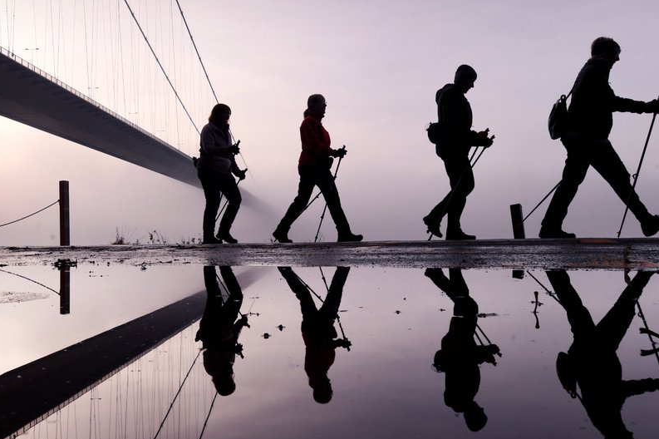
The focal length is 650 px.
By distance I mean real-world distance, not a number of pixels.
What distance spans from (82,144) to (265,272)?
37.3 meters

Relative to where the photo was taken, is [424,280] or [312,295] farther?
[424,280]

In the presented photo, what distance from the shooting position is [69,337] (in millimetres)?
2359

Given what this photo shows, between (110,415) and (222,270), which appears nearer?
(110,415)

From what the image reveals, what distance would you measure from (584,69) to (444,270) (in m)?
3.52

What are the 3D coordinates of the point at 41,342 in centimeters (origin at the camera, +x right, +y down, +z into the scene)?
(-103, 44, 226)

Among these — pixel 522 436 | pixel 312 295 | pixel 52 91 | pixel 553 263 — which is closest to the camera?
pixel 522 436

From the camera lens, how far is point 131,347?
208cm

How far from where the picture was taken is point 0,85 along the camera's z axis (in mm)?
30539

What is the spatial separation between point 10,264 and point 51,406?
590 centimetres

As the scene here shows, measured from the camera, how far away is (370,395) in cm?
141

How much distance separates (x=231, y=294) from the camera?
3529mm

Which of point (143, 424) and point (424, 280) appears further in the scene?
point (424, 280)

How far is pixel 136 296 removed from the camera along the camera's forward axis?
368 centimetres

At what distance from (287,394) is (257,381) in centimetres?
15

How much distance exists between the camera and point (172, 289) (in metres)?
3.95

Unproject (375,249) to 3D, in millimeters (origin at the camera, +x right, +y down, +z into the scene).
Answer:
(500, 335, 7286)

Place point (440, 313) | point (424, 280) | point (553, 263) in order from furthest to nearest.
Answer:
1. point (553, 263)
2. point (424, 280)
3. point (440, 313)

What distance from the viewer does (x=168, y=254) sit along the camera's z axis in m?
7.66

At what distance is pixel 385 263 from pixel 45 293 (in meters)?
2.79

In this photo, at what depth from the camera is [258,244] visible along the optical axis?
29.7 ft

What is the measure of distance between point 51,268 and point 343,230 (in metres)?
4.37

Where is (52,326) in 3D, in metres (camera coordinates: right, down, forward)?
(-1.15, 0.44, 2.63)
